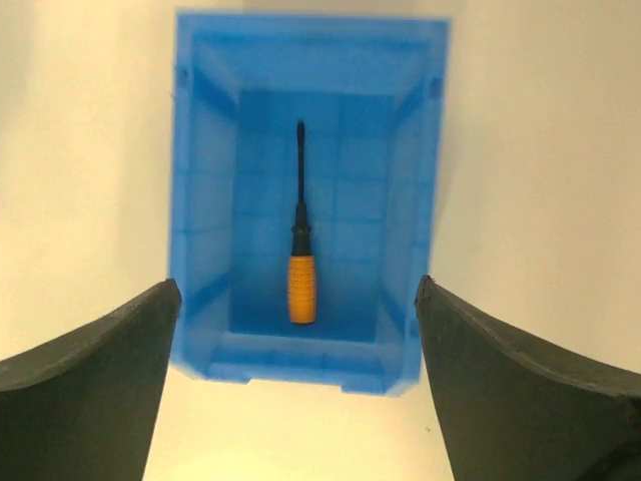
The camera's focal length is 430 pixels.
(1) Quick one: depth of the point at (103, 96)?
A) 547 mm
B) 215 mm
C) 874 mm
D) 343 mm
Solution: D)
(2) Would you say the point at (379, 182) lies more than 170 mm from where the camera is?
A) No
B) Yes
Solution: B)
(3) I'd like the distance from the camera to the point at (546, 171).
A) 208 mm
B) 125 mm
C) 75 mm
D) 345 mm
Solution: D)
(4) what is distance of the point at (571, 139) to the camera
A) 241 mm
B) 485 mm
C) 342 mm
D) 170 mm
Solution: C)
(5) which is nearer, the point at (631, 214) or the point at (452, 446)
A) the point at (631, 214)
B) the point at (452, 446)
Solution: B)
